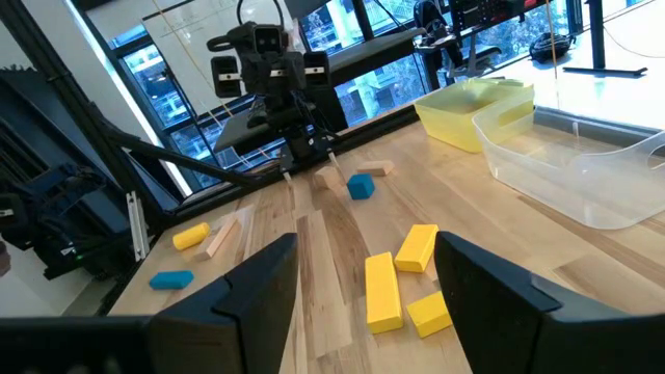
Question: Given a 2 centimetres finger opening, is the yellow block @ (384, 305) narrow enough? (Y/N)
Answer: N

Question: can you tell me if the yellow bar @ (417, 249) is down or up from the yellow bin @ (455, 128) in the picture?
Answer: down

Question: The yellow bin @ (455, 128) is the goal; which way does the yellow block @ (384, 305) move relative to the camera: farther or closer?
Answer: farther

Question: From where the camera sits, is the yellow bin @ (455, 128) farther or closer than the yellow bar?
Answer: farther

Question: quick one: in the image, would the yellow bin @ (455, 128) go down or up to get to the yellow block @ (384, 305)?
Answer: down

